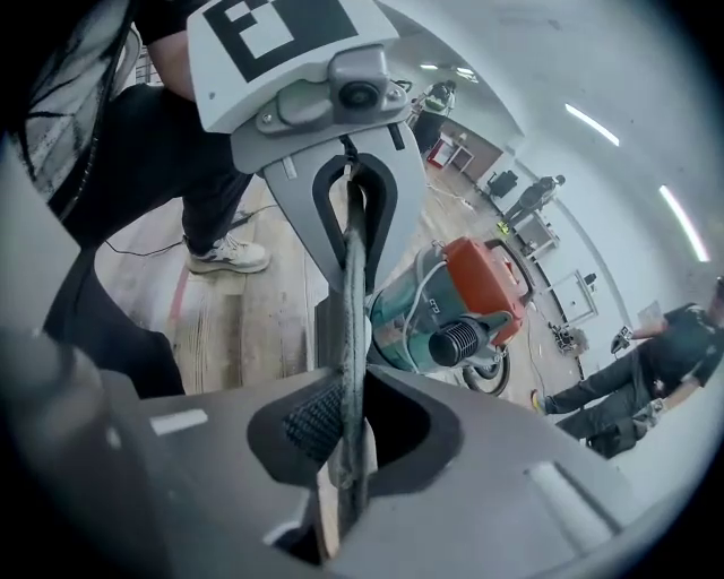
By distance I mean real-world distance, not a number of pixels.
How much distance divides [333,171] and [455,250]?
0.287 metres

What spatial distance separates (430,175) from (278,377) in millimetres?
3243

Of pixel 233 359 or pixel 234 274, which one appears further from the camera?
pixel 234 274

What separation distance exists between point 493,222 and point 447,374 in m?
3.836

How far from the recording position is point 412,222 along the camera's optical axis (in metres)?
0.105

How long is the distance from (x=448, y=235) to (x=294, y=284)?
1.405 meters

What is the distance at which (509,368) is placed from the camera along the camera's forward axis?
866mm

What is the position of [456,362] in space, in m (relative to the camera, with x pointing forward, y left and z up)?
(0.196, -0.120, -0.102)

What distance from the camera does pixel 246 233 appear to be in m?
0.607

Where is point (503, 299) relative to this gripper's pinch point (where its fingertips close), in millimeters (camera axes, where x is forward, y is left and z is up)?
(120, -230, 31)

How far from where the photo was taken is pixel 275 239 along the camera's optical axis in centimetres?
65.8

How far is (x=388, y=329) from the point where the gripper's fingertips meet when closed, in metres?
0.339

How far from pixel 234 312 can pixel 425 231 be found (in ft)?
4.355

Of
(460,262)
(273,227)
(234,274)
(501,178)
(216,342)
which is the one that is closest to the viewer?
(460,262)

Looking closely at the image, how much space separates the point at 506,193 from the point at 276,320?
21.889ft

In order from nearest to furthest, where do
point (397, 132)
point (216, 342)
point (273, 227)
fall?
point (397, 132), point (216, 342), point (273, 227)

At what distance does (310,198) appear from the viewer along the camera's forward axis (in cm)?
9.2

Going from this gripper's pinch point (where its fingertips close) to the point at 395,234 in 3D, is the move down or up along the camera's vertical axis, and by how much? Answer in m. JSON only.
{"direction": "up", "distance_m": 0.086}

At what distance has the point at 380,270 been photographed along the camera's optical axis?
4.61 inches

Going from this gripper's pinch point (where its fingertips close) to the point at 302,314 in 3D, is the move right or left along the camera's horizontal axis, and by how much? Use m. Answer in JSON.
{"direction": "left", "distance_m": 0.206}

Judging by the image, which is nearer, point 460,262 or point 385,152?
point 385,152

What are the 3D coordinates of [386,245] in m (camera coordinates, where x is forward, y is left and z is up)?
(0.110, -0.014, 0.026)

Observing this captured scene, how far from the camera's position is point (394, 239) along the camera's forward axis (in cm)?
10.8

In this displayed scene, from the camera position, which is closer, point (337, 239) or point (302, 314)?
point (337, 239)

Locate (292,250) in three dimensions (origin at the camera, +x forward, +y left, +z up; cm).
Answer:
(66.7, 30.2, 14.6)

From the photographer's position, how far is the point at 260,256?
0.558 meters

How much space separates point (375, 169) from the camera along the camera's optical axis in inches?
3.54
